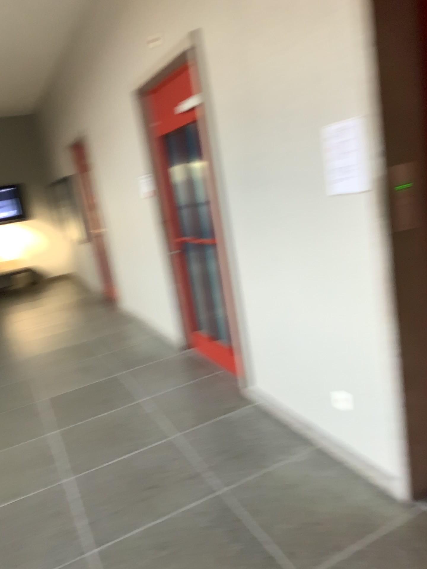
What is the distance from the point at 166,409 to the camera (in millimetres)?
3406

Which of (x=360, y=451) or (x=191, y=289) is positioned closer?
(x=360, y=451)

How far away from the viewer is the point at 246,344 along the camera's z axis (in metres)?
3.32

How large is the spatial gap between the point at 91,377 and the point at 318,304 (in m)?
2.52

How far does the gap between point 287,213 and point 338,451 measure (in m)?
1.32

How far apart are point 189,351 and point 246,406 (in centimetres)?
130

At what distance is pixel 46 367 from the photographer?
4.73m

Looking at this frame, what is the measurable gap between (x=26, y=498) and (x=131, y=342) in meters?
2.42

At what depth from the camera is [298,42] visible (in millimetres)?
2145

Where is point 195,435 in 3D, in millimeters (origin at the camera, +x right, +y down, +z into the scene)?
(-118, 969, 2982)

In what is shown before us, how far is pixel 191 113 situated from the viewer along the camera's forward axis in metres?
3.50

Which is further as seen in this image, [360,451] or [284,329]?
[284,329]

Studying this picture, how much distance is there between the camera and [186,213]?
4.16 metres

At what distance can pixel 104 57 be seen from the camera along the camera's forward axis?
4.92m

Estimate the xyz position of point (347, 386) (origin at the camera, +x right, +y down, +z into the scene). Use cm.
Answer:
(68, 54, 242)

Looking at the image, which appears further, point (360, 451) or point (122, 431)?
point (122, 431)

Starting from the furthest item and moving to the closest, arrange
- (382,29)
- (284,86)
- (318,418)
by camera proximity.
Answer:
1. (318,418)
2. (284,86)
3. (382,29)

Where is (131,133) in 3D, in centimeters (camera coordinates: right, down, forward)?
(-81, -146, 460)

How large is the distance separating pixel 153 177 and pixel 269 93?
2.12m

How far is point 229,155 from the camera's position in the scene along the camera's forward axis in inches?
116

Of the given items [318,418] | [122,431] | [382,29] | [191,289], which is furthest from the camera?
[191,289]

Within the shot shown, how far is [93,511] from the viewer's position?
7.97 ft

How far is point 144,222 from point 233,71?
2.47m
